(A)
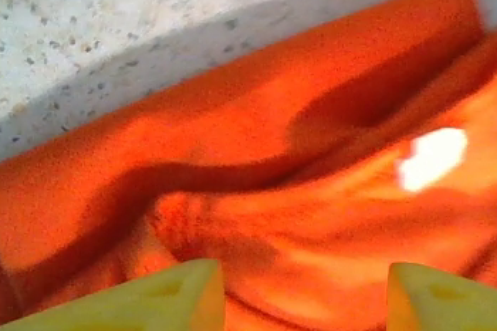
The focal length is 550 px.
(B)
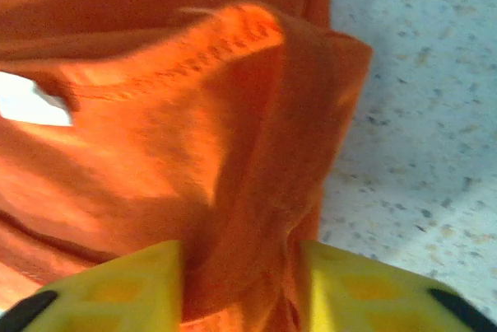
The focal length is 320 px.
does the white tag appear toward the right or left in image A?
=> right
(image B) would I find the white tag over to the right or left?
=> left
